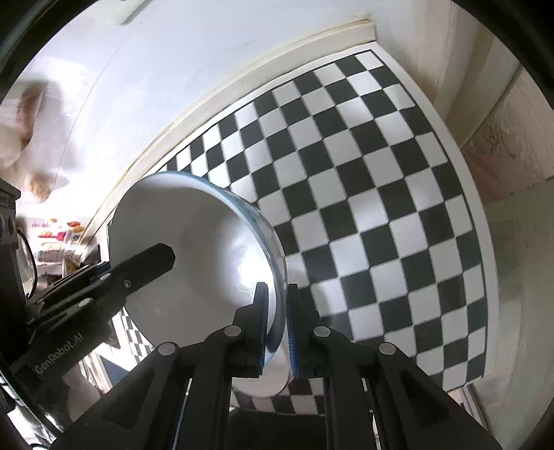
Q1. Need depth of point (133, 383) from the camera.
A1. 4.3 cm.

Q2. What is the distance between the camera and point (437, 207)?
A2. 18.0 cm.

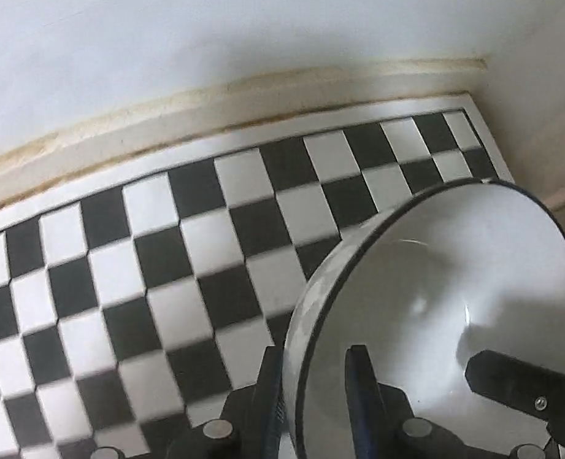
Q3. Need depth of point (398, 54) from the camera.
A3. 27.3 cm.

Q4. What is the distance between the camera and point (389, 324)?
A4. 14.7 cm.

